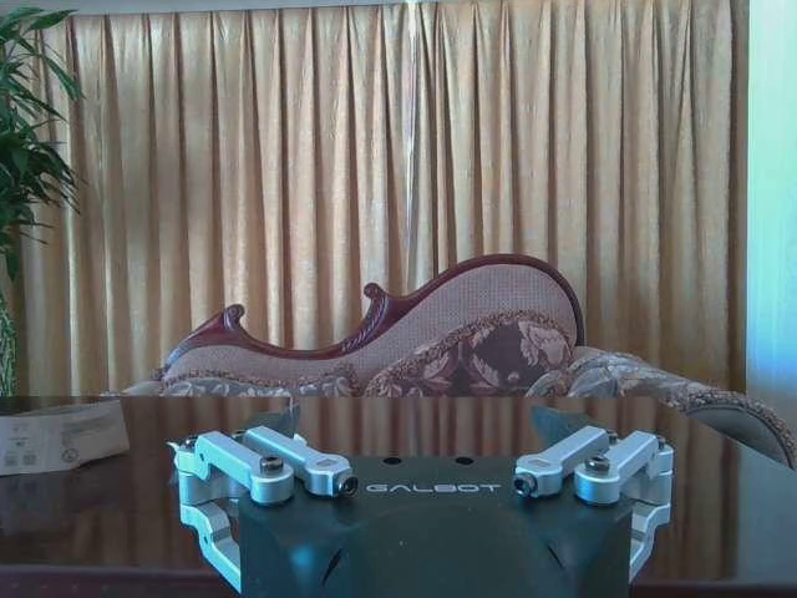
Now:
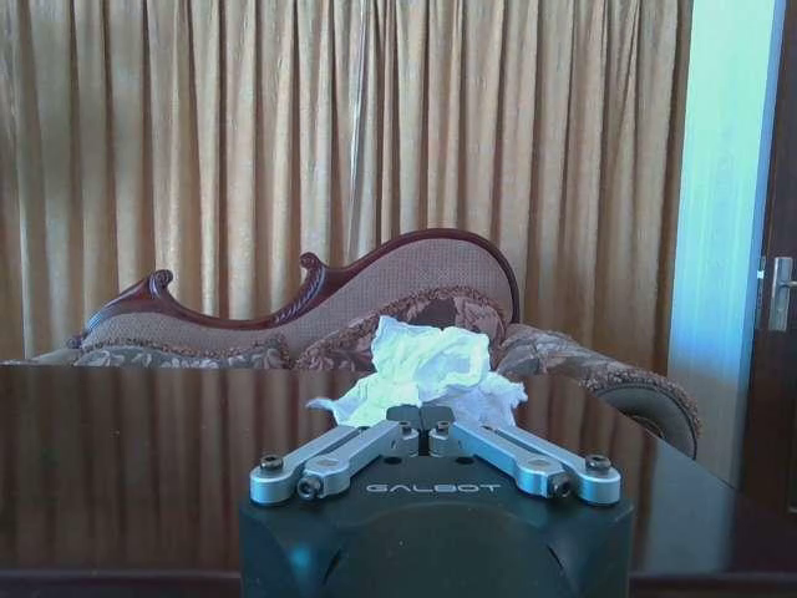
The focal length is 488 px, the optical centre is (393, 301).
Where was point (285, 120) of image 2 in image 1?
[343, 158]
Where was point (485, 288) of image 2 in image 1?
[548, 311]
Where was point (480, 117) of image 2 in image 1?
[531, 143]
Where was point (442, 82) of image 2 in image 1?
[493, 112]
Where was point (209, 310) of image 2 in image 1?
[276, 342]
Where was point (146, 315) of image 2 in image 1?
[221, 348]
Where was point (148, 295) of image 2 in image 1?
[223, 329]
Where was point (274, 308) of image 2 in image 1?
[338, 338]
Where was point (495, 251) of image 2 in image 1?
[555, 274]
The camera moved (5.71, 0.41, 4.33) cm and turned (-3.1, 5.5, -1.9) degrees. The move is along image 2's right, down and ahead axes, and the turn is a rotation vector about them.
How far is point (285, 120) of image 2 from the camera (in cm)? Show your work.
Match in image 1: (343, 158)
Lens distortion: small
Without the rotation = (343, 158) rotated by (3.1, -5.5, 1.9) degrees = (299, 124)
Disparity in x = 299 − 285 = 14 px
Pixels from centre = 299 − 393 = -94 px
Depth = (focal length × move right − pixels from centre × move ahead) ÷ disparity = (488 × 5.71 − (-94) × 4.33) ÷ 14 = (2786.48 − (-407.02)) ÷ 14 = 3193.5 ÷ 14 = 228.1 cm
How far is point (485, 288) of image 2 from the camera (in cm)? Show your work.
Match in image 1: (548, 311)
Lens distortion: small
Without the rotation = (548, 311) rotated by (3.1, -5.5, 1.9) degrees = (498, 289)
Disparity in x = 498 − 485 = 13 px
Pixels from centre = 498 − 393 = 105 px
Depth = (focal length × move right − pixels from centre × move ahead) ÷ disparity = (488 × 5.71 − 105 × 4.33) ÷ 13 = (2786.48 − 454.65) ÷ 13 = 2331.83 ÷ 13 = 179.4 cm
